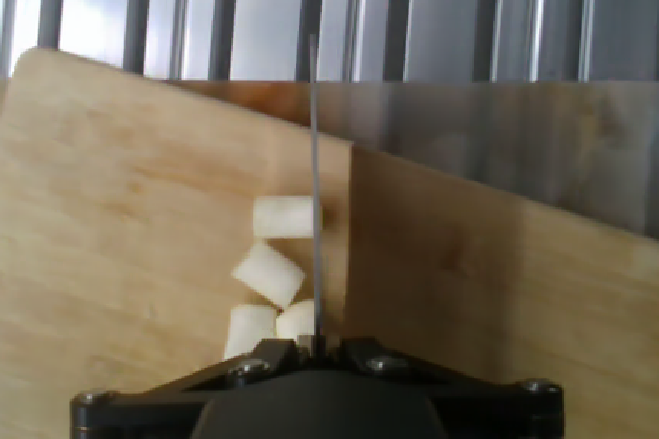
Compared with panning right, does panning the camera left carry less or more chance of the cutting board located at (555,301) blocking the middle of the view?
Less
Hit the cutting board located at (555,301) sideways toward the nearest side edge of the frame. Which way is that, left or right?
Right
